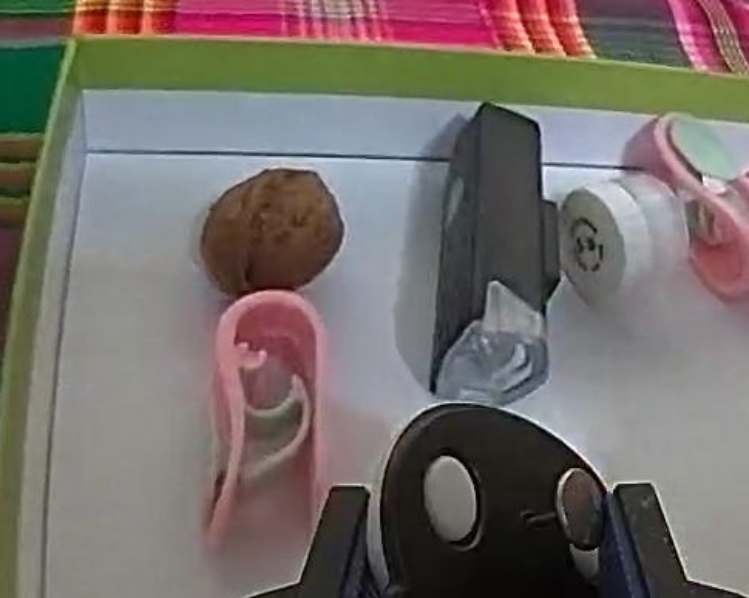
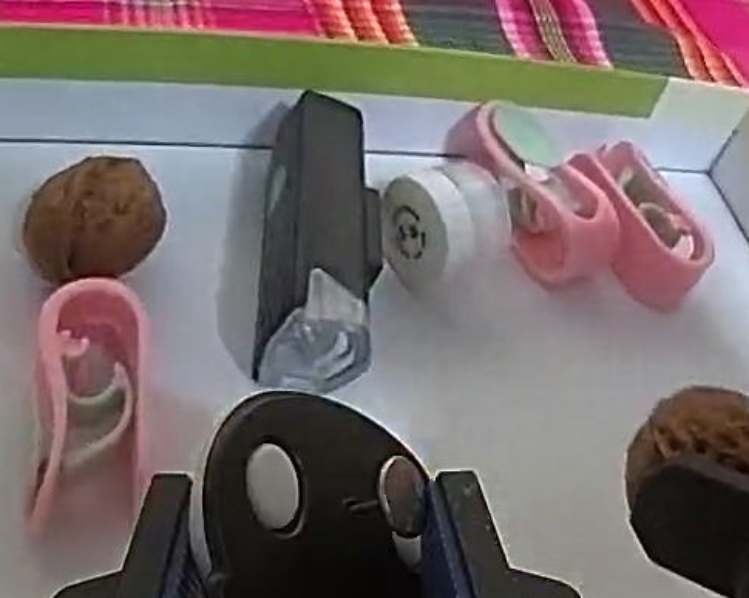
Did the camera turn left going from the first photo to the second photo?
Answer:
no
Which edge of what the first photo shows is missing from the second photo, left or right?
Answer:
left
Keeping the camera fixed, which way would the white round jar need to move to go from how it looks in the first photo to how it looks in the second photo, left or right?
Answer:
left
